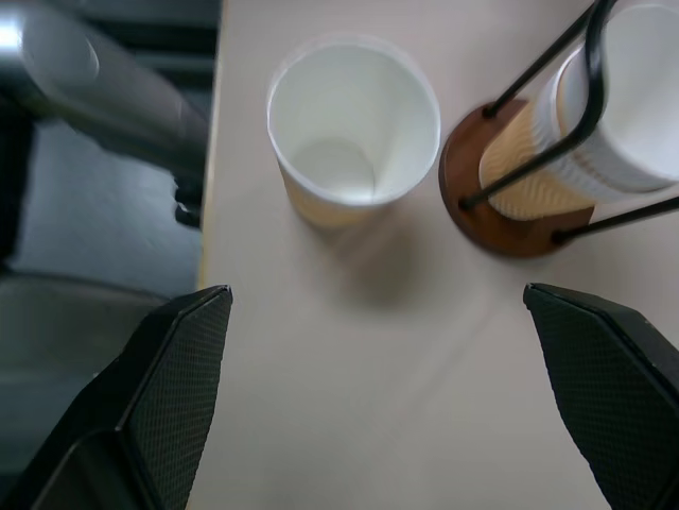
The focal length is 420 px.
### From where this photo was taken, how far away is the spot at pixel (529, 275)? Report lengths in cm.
Roughly 27 cm

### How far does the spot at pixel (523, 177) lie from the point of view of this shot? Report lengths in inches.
Roughly 8 in

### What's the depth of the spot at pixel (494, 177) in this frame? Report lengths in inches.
Roughly 9 in

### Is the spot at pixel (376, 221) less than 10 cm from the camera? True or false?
False

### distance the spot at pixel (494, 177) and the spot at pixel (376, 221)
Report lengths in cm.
Roughly 7 cm

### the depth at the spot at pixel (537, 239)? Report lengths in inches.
Roughly 10 in

